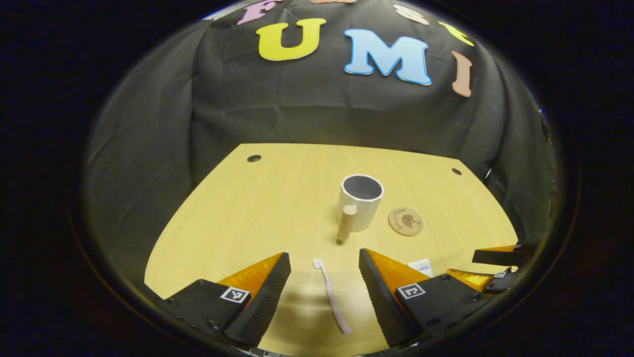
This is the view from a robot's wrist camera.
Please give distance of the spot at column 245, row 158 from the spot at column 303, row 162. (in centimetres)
24.8 centimetres
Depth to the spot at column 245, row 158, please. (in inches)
23.0 inches
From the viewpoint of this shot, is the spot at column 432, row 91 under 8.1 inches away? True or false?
false
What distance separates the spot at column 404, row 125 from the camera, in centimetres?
59.7 centimetres
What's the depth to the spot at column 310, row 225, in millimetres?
332 millimetres
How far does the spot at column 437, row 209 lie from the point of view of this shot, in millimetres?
344 millimetres
